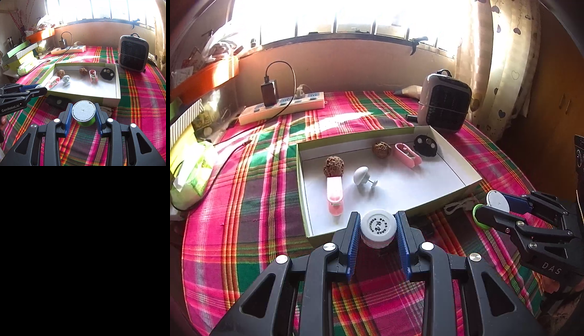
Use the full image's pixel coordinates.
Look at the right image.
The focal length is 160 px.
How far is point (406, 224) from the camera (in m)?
0.10
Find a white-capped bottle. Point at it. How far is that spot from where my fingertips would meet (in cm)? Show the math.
Where the fingertips would meet: pixel (376, 217), depth: about 13.1 cm
White-capped bottle: pixel (378, 229), depth: about 10.7 cm
Forward = object depth - fingertip depth = 10.7 - 13.1 = -2.4 cm
Right of the fingertips: about 0.1 cm
Down from the fingertips: about 0.2 cm
Total distance = sqrt(forward^2 + right^2 + down^2) = sqrt((-2.4)^2 + 0.1^2 + 0.2^2) = 2.4 cm
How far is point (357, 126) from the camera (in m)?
0.32
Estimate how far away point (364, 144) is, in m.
0.26
